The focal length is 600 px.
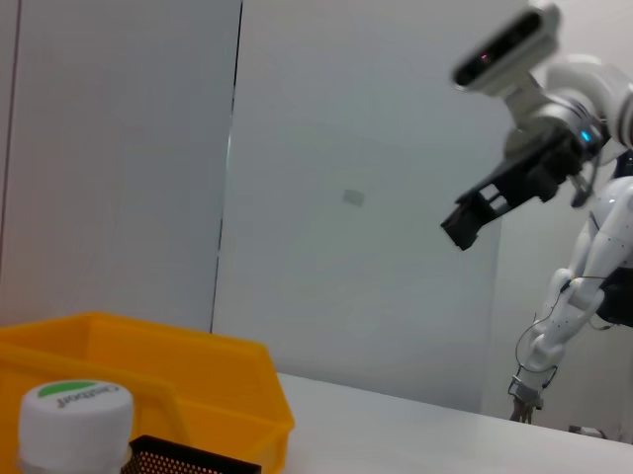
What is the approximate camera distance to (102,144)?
25.04 inches

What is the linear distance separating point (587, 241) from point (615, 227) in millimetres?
281

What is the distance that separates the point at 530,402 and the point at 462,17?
1.434 meters

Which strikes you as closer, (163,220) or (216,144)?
(163,220)

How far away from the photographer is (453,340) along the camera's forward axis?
32.33 inches

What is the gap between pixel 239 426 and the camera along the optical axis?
0.506m

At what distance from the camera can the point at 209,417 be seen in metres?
0.516

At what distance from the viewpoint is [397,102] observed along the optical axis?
0.835 metres

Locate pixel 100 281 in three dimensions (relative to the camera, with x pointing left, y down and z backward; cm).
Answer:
(22.7, 4.6, -65.7)

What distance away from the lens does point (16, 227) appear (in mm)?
541

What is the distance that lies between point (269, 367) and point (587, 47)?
90.73 inches

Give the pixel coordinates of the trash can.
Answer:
[149,370]

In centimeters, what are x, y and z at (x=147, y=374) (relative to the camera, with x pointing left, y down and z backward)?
(14.4, 12.0, -53.9)

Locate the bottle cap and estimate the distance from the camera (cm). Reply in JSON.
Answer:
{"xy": [75, 415], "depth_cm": 18.4}

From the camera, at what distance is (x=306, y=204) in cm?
87.1

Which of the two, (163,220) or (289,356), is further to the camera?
(289,356)

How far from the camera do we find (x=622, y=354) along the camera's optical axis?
2.384 metres

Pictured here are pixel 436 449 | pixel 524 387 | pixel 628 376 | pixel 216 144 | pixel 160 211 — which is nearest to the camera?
pixel 436 449

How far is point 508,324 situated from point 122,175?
2.130 m
